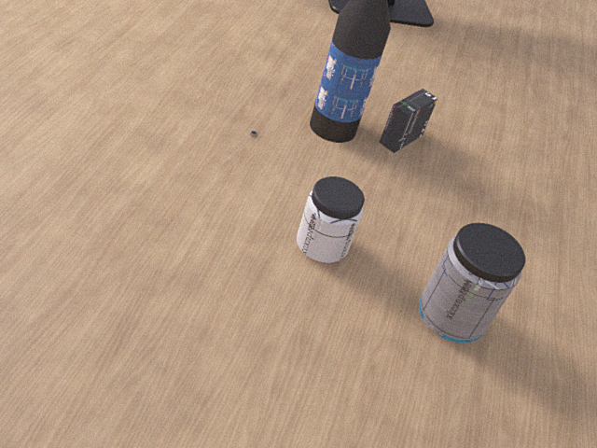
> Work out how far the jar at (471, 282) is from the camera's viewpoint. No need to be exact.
758 millimeters or so.
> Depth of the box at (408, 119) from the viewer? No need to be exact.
Its depth is about 1035 millimeters.
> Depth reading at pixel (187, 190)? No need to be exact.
923 millimeters, roughly.
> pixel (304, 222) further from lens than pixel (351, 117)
no
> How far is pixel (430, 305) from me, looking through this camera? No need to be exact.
The camera is 821 millimeters from pixel (430, 305).
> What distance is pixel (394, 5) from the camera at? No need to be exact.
It's about 1422 millimeters away.
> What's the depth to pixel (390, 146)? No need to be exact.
The depth is 1076 millimeters.
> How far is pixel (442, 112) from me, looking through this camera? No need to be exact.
1190 millimeters from the camera.
